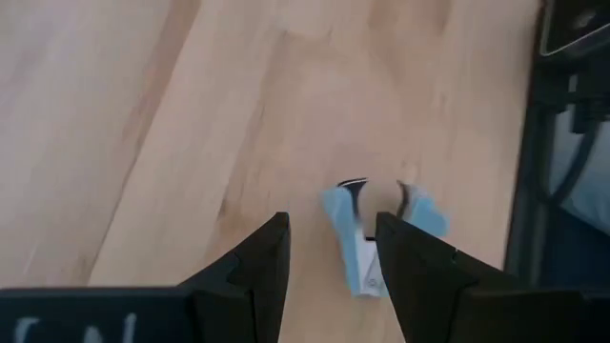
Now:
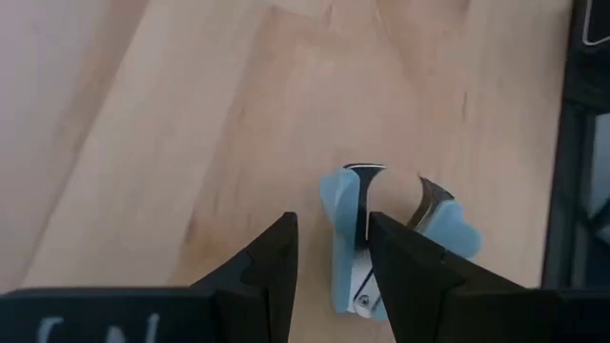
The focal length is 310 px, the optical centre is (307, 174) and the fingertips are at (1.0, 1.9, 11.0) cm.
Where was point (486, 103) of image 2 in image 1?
[460, 103]
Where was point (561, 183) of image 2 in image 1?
[525, 172]
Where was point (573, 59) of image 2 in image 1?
[538, 63]
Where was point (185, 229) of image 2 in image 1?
[219, 210]
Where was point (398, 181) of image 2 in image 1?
[382, 185]
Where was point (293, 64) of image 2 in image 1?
[300, 78]
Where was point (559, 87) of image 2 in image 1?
[523, 87]
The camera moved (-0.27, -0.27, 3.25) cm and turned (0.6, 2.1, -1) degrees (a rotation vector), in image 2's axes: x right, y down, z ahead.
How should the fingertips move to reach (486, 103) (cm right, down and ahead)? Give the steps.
Same point in image 1: (460, 103)
Lens distortion: small
Without the rotation = (460, 103) rotated by (-0.6, -2.1, 1) degrees = (447, 110)
Disparity in x = 447 − 486 = -39 px
Pixels from centre = 447 − 307 = 140 px
Depth = (focal length × move right − pixels from centre × move ahead) ÷ disparity = (310 × (-0.27) − 140 × 3.25) ÷ (-39) = (-83.7 − 455) ÷ (-39) = -538.7 ÷ (-39) = 13.8 cm
Right of the camera = (x − centre x) × depth ÷ focal length = (486 − 307) × 13.8 ÷ 310 = 8.0 cm
Down from the camera = (y − centre y) × depth ÷ focal length = (103 − 174) × 13.8 ÷ 310 = -3.2 cm
Offset = (right, down, depth) − fingertips = (8.0, -3.2, 13.8) − (1.0, 1.9, 11.0) = (7.0, -5.1, 2.8) cm
Between the fingers? no
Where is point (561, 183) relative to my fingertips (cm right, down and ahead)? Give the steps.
Same point in image 1: (525, 172)
Lens distortion: small
Without the rotation = (525, 172) rotated by (-0.6, -2.1, 1) degrees = (508, 179)
Disparity in x = 508 − 561 = -53 px
Pixels from centre = 508 − 307 = 201 px
Depth = (focal length × move right − pixels from centre × move ahead) ÷ disparity = (310 × (-0.27) − 201 × 3.25) ÷ (-53) = (-83.7 − 653.25) ÷ (-53) = -736.95 ÷ (-53) = 13.9 cm
Right of the camera ≈ 11.6 cm
Down from the camera ≈ 0.4 cm
Offset = (right, down, depth) − fingertips = (11.6, 0.4, 13.9) − (1.0, 1.9, 11.0) = (10.6, -1.5, 2.9) cm
Between the fingers? no
